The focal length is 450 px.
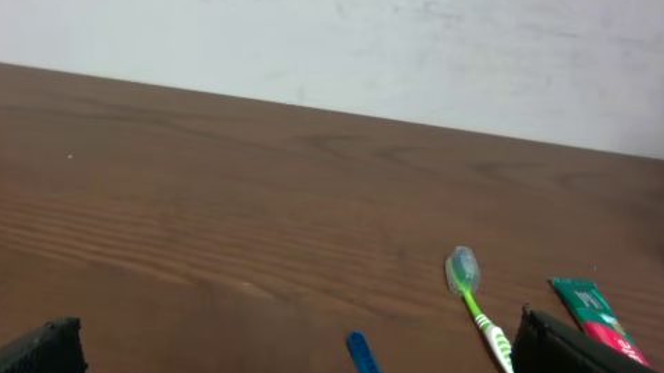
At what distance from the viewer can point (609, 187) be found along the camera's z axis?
0.550 m

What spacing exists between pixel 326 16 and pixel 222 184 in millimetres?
262

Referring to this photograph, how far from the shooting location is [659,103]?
59.8cm

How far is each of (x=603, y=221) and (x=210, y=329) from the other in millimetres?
405

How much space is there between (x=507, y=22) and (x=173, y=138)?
41.5cm

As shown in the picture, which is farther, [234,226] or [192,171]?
[192,171]

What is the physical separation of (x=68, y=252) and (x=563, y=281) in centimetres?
38.6

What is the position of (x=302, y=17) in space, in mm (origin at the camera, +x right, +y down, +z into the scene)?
(-37, -211, 558)

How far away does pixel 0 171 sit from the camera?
1.296 ft

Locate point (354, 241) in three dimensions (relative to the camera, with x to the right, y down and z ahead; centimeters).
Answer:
(1.8, 4.7, 39.3)

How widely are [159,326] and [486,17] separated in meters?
0.492

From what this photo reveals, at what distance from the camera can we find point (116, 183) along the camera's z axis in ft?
1.342

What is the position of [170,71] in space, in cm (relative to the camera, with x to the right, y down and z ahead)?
(-22.3, -15.9, 60.2)

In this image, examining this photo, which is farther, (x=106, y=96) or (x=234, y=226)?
(x=106, y=96)

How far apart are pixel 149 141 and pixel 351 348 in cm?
32.3

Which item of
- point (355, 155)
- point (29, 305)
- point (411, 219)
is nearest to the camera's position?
point (29, 305)

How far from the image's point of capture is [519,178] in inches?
21.05

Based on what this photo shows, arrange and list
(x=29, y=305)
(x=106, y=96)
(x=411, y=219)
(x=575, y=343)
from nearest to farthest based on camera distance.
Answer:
(x=575, y=343) → (x=29, y=305) → (x=411, y=219) → (x=106, y=96)

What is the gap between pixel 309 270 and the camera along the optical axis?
13.95 inches

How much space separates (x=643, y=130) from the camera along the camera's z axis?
2.027ft

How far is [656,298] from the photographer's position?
394 millimetres

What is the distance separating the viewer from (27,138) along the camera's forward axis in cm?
45.0

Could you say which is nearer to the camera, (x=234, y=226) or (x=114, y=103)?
(x=234, y=226)
